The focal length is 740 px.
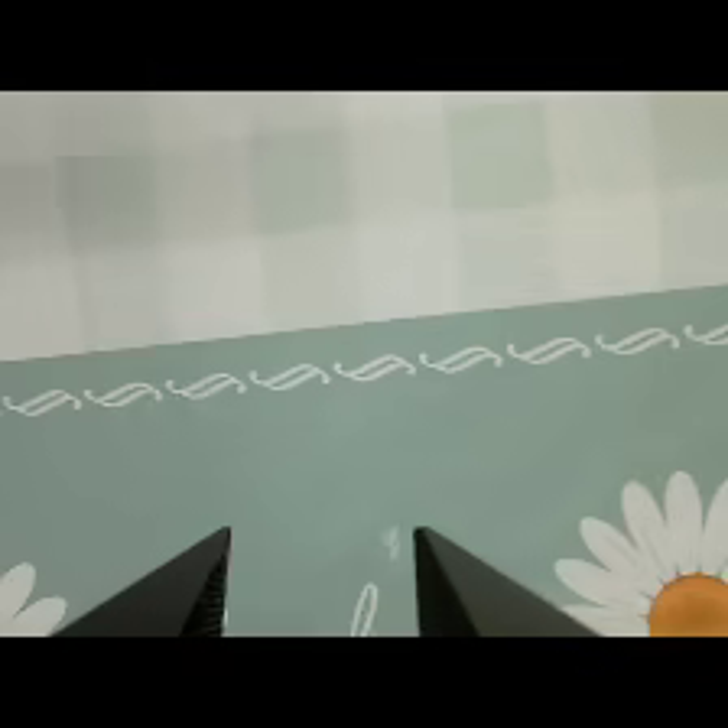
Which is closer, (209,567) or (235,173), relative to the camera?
(209,567)

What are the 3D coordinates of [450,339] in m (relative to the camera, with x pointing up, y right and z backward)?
(0.027, 0.055, -0.307)

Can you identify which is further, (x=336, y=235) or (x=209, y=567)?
(x=336, y=235)

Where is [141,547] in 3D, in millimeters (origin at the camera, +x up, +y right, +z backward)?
(-61, -75, -319)

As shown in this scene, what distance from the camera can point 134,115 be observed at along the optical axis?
311 millimetres

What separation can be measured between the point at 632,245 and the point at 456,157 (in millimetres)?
79

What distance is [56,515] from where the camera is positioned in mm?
321

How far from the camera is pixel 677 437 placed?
303 mm

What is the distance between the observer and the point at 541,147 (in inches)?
11.84

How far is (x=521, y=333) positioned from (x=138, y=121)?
0.181m

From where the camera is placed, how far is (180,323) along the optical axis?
31.5cm

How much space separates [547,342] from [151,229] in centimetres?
17.1

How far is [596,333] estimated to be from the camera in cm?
30.3

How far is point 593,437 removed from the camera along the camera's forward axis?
0.305m

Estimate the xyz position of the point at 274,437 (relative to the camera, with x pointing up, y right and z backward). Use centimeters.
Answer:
(-1.4, -1.7, -31.4)

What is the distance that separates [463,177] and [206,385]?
0.136m

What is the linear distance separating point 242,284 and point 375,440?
0.282ft

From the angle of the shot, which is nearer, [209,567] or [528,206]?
[209,567]

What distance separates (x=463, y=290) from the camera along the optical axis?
1.003 feet

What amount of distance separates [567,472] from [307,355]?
0.386 feet

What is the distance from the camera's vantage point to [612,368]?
0.303 m
